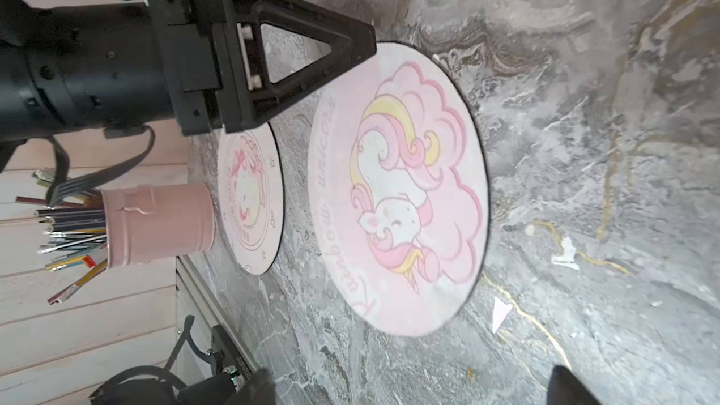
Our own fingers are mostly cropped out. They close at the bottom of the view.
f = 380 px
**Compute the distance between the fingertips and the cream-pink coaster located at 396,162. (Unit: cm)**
16.5 centimetres

